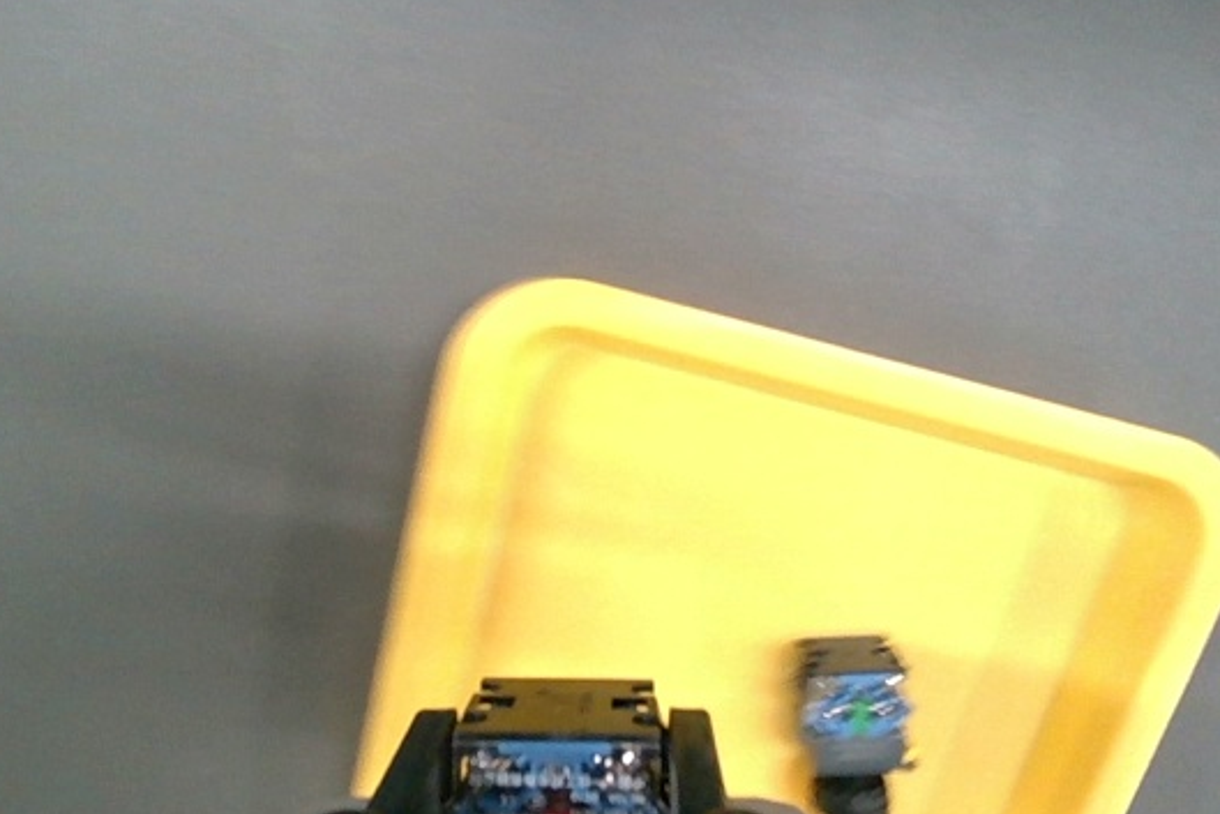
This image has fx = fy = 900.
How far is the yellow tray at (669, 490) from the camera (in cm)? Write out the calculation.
Real span ~ 26.5 cm
Opposite edges: (409, 523), (1187, 678)
Span in pixels = sqrt((1187 - 409)**2 + (678 - 523)**2) = 793 px
Depth = focal length * real span / span in pixels = 900 * 26.5 / 793 = 30.1 cm
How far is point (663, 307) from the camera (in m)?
0.273
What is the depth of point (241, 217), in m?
0.296
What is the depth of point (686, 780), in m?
0.133
